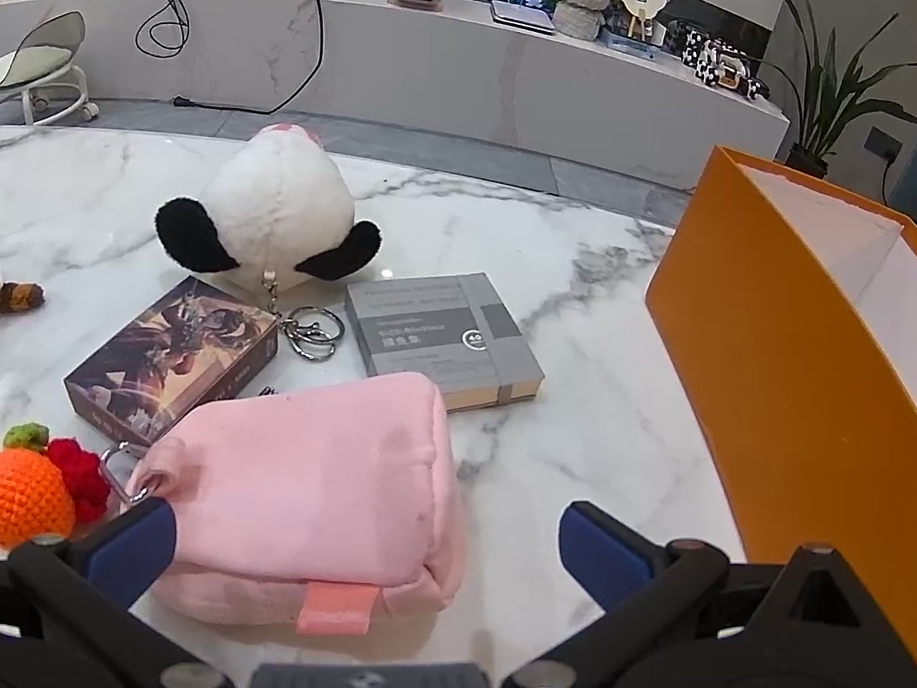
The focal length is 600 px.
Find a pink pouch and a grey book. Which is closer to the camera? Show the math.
Pink pouch: pixel (315, 504), depth ≈ 18.2 cm
Grey book: pixel (444, 327), depth ≈ 29.6 cm
Compare the depths: 18.2 < 29.6
Closer: pink pouch
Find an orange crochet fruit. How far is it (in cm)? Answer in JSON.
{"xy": [22, 497], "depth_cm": 18.3}
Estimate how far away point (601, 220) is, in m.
0.422
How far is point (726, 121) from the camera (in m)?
1.221
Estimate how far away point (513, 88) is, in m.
1.272
